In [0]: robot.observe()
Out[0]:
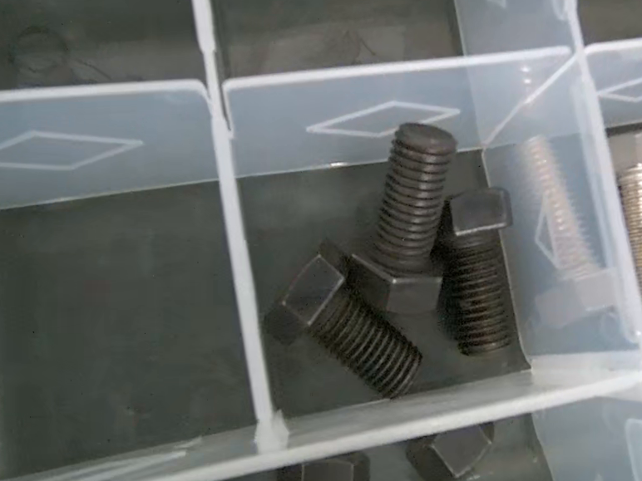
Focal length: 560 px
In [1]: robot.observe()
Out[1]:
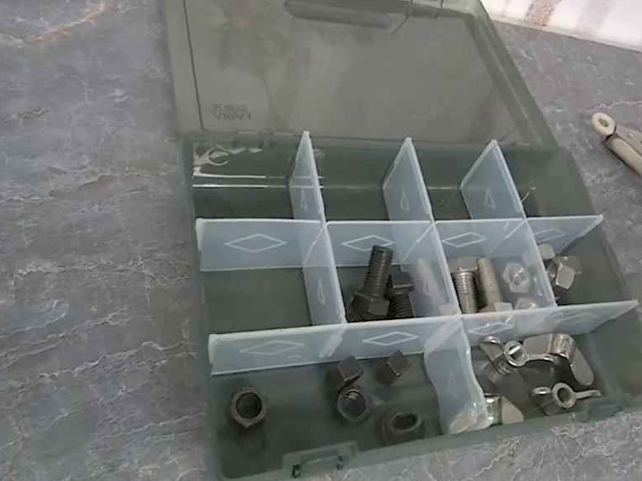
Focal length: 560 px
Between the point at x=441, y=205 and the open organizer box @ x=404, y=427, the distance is 176 millimetres.
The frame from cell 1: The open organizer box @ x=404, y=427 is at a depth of 323 millimetres.
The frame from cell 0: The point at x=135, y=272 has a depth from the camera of 152 millimetres.
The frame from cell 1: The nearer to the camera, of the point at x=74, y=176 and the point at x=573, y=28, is the point at x=74, y=176.
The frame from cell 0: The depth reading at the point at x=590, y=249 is 112 millimetres.
